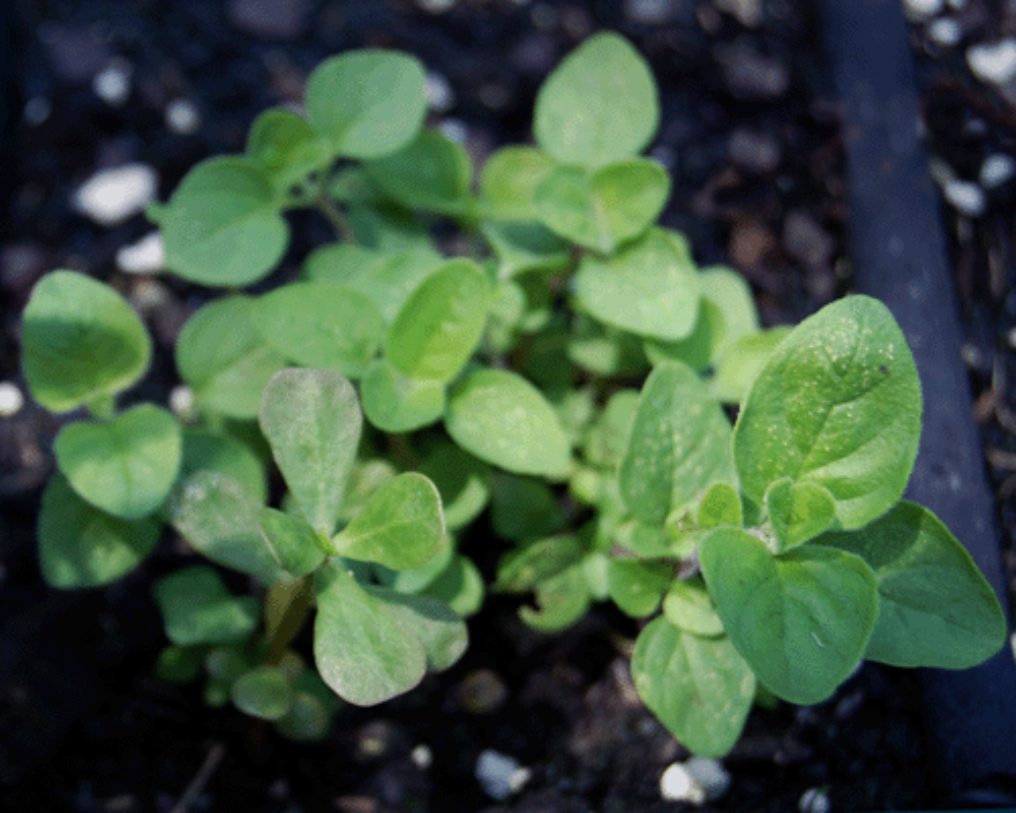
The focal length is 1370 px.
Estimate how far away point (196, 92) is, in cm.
16.5
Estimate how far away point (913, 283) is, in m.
0.139
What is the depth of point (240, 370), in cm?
12.4
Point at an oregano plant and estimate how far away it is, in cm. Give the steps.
Pixel: (494, 423)
Edges: (23, 326), (982, 578)
Span in the image = √((982 − 23)² + (578 − 326)²) = 992 px
True span ≈ 8.3 cm
Distance from the camera = focal length × true span / span in the image = 1370 × 8.3 / 992 = 11.5 cm
